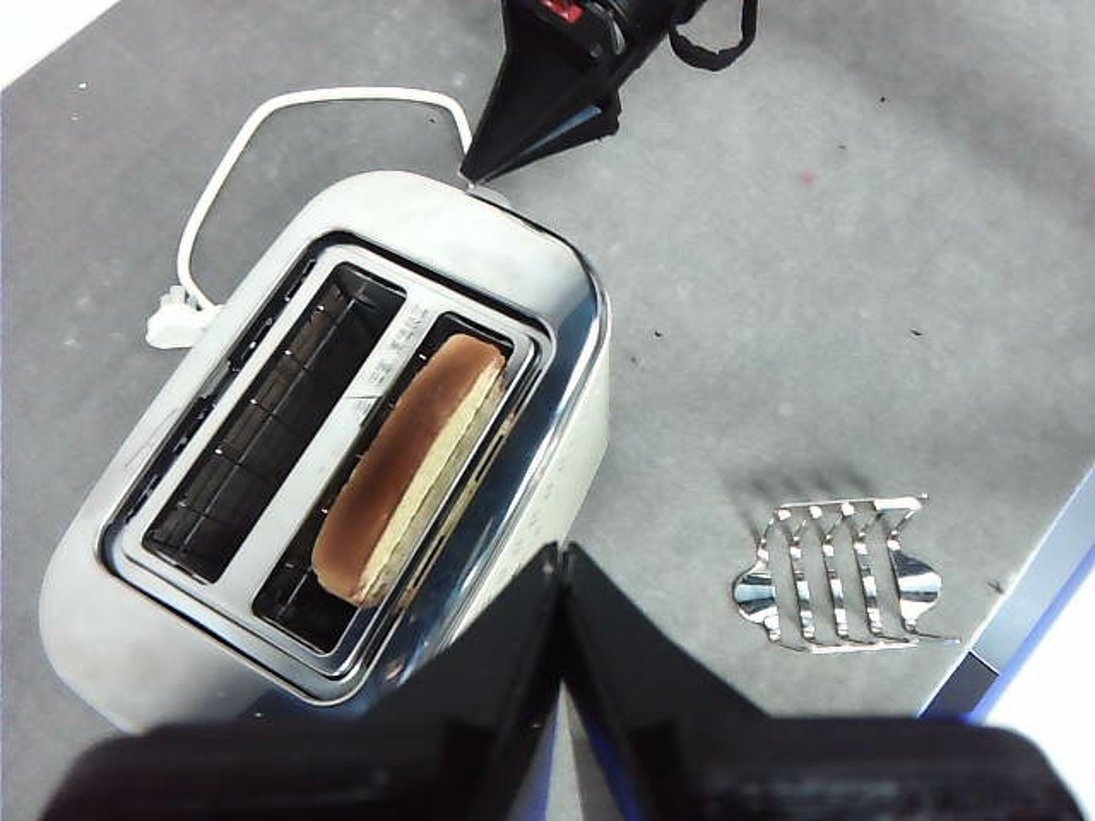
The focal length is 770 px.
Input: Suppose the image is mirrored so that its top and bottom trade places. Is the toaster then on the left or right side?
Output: left
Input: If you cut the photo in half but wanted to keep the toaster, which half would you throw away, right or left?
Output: right
